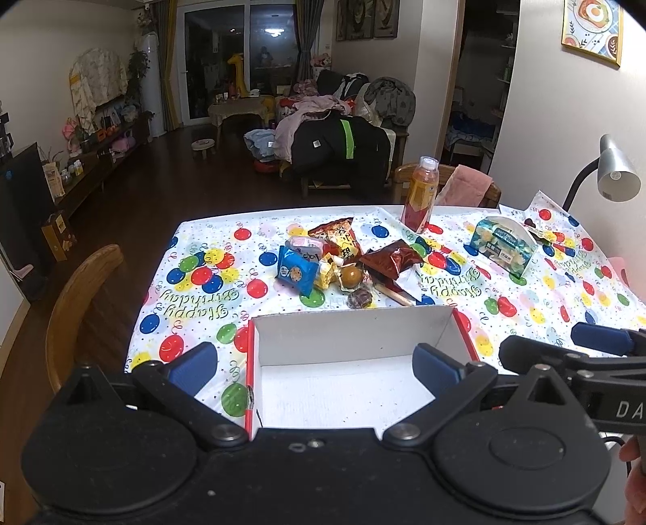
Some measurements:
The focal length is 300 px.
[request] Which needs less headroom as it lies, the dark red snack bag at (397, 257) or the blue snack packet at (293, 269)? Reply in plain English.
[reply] The one that's less tall is the blue snack packet.
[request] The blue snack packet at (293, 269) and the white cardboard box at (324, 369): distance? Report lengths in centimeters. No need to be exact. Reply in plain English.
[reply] Going straight from the blue snack packet at (293, 269) to the white cardboard box at (324, 369) covers 19 cm.
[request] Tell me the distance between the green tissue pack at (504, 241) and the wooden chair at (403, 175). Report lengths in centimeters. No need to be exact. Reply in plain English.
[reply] A string stretched from the green tissue pack at (504, 241) to the wooden chair at (403, 175) would measure 53 cm.
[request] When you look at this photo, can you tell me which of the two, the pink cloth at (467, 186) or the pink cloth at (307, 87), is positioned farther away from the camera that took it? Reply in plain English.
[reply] Of the pink cloth at (467, 186) and the pink cloth at (307, 87), the one with the larger depth is the pink cloth at (307, 87).
